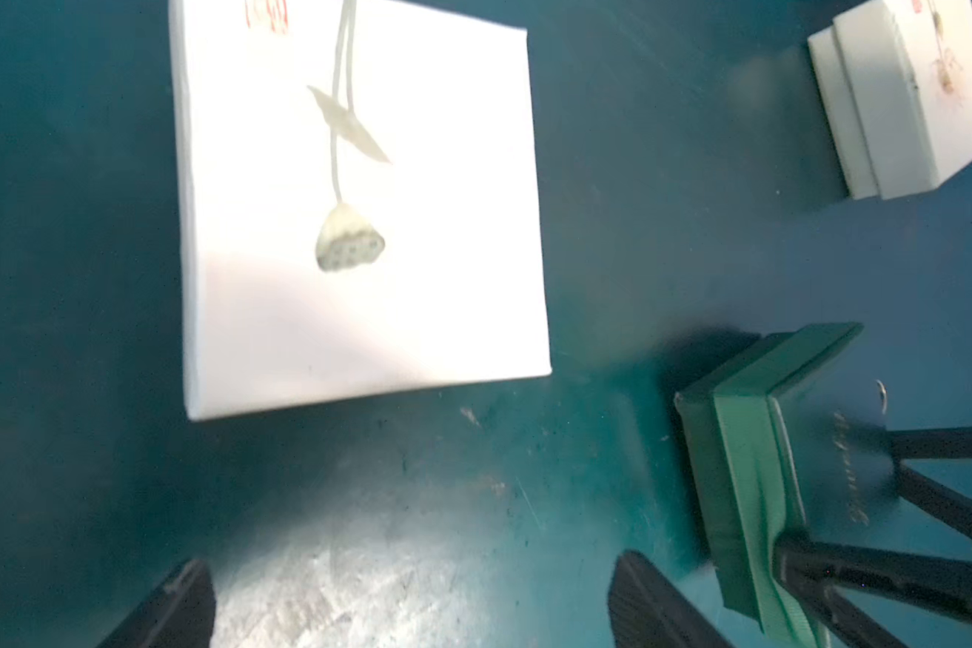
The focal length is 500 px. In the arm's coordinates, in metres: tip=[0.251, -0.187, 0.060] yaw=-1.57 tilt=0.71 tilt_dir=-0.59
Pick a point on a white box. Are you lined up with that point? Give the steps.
White box: at (363, 255)
Where the gripper would land if lowered straight down: (336, 479)
Offset right in the picture ≈ -0.006 m, ignoring height (the point only appears right of the landing spot because of the viewpoint)
Offset up in the picture ≈ 0.055 m
Picture right, in the arm's axes = (cos(yaw), sin(yaw)) = (cos(-1.57), sin(-1.57)) = (0.001, -1.000)
Picture up, in the arm's axes = (-sin(yaw), cos(yaw)) = (1.000, 0.001)
Move = offset right · picture right + offset up · picture up = -0.006 · (0.001, -1.000) + 0.055 · (1.000, 0.001) = (0.055, 0.006) m
New position = tip + move = (0.251, -0.187) + (0.055, 0.006) = (0.306, -0.181) m
Length of the move = √(0.055² + 0.006²) = 0.055 m
Lined up (within 0.02 m)? 0.055 ≥ 0.02, so no
